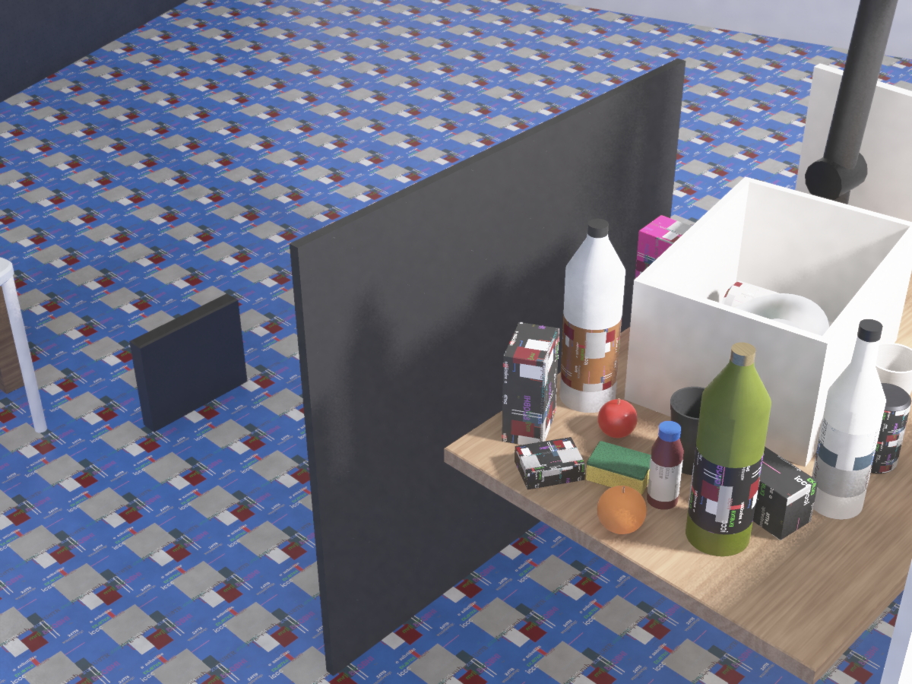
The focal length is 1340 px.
Estimate the distance between the camera and the sponge seen at x=619, y=467. In feet, please. Roughly is fine. Reply in plain English.
6 feet, roughly.
Estimate the distance between the camera and the box seen at x=549, y=463. In feet, please. Roughly is fine. Reply in plain English.
6 feet, roughly.
Estimate the distance between the camera and the bottle seen at x=591, y=322. In feet, please. Roughly is fine. Reply in plain English.
7 feet, roughly.
Estimate the distance between the camera and pixel x=256, y=420. In feet, please. Roughly is fine. Reply in plain English.
11 feet, roughly.
Estimate the distance between the camera and pixel x=837, y=140. In feet, please. Roughly is fine. Reply in plain English.
8 feet, roughly.
Estimate the distance between the camera and pixel x=669, y=390. In feet, please. Roughly is fine. Reply in plain English.
7 feet, roughly.
